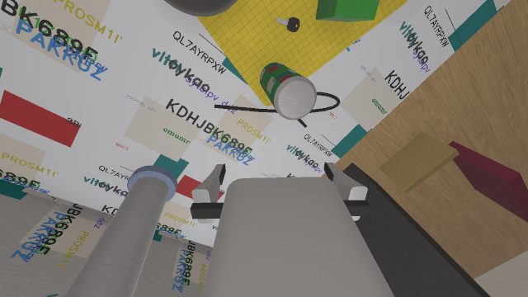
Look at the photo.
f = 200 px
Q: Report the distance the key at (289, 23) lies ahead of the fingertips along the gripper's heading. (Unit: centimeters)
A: ~21.9 centimeters
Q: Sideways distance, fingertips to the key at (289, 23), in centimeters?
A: Right by 3.4 centimeters
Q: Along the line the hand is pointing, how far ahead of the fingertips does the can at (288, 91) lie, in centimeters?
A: ~9.0 centimeters
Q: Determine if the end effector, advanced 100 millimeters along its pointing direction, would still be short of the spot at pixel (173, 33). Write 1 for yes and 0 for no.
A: 1
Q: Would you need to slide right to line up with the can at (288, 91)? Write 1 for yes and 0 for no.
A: 1
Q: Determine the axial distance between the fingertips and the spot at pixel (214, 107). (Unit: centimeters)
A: ~21.3 centimeters
